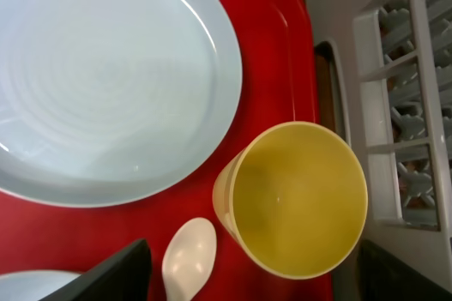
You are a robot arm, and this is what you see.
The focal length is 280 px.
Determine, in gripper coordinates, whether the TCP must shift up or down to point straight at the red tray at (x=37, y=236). down
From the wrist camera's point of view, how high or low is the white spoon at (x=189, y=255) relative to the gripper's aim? down 6.8 centimeters
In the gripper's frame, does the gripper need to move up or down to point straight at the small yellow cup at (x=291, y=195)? down
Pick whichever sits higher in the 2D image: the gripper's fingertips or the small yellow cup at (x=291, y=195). the small yellow cup at (x=291, y=195)
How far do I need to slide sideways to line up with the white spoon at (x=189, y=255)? left 4.3 centimeters
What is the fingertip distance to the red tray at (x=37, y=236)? 14.6 centimeters
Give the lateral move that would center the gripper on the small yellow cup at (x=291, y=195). right 2.5 centimeters
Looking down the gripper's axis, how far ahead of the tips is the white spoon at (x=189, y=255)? 6.4 centimeters
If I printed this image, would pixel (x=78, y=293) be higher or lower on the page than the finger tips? lower
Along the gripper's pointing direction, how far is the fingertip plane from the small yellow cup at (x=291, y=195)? 9.3 centimeters
